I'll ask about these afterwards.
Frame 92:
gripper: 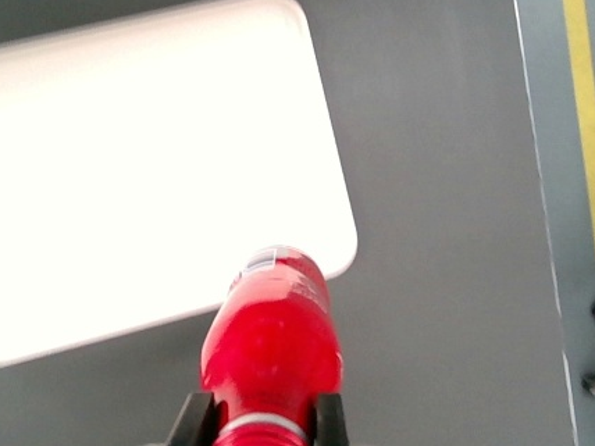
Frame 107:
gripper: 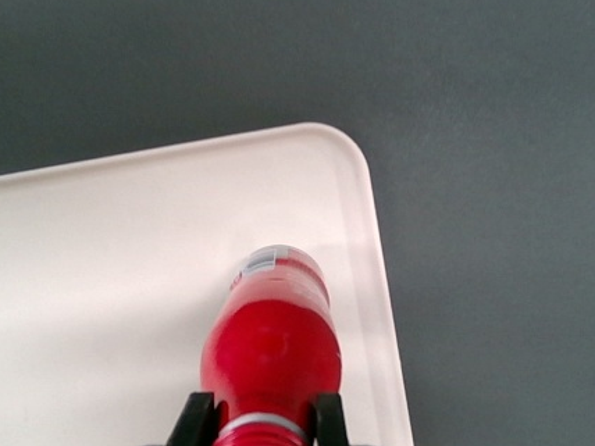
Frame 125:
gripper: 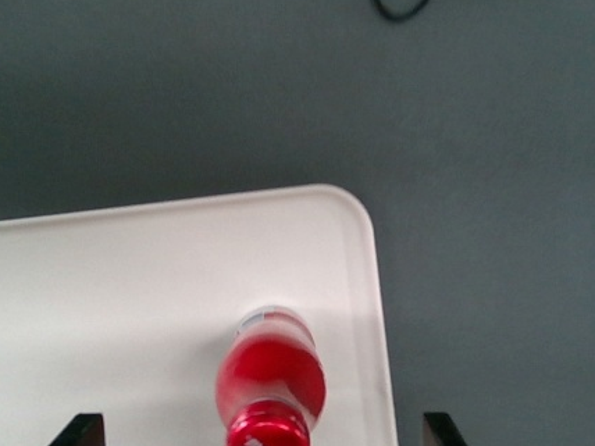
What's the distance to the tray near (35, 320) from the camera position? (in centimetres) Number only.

32.7

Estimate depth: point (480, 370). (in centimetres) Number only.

34.0

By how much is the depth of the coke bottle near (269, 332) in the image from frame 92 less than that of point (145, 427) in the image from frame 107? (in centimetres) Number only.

14.6

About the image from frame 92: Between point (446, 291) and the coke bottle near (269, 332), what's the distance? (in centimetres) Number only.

41.5

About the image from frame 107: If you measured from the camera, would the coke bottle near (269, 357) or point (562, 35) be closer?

coke bottle near (269, 357)

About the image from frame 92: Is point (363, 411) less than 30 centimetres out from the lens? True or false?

False.

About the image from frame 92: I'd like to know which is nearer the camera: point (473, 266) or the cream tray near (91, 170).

cream tray near (91, 170)

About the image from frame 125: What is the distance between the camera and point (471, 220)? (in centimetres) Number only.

34.1

